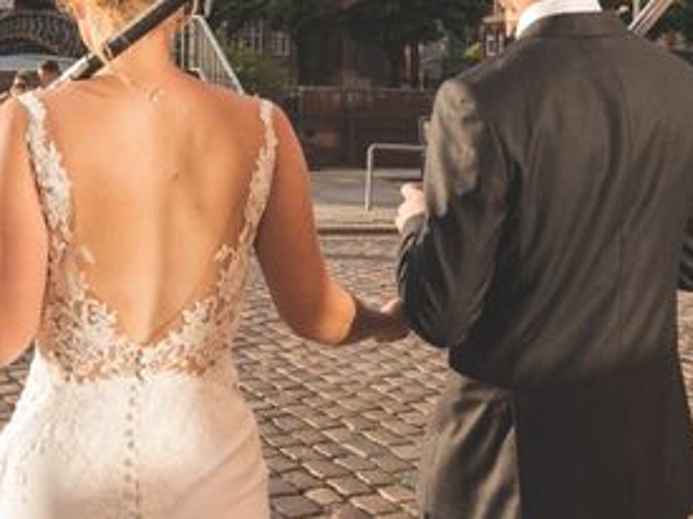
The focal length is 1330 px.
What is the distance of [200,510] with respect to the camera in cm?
229

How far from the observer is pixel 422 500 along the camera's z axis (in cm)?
246

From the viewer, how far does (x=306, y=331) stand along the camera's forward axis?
8.20 ft

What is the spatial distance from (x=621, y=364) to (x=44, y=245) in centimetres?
102

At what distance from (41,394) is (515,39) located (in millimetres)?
1033

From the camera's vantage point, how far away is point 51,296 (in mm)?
2269

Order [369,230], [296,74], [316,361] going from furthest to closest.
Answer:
[296,74] → [369,230] → [316,361]

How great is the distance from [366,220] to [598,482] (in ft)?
53.3

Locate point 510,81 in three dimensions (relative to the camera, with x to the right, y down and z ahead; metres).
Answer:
(0.27, -0.30, 2.20)

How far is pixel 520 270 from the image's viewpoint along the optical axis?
2290 mm

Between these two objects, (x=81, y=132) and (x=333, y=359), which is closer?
(x=81, y=132)

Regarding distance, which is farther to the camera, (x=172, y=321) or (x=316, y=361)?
(x=316, y=361)

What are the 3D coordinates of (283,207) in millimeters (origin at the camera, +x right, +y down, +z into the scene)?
(-110, -91, 2340)

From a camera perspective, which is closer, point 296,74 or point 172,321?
point 172,321

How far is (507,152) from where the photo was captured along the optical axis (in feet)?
7.17

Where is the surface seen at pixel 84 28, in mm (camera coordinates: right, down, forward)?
(-454, -401, 2315)

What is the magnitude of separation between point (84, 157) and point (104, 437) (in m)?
0.48

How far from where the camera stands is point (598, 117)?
88.3 inches

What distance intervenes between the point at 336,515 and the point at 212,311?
9.96 feet

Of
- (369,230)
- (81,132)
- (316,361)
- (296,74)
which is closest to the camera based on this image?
(81,132)

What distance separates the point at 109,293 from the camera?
7.38 feet

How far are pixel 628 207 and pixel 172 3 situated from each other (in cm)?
86

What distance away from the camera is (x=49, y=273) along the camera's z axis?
2253 millimetres
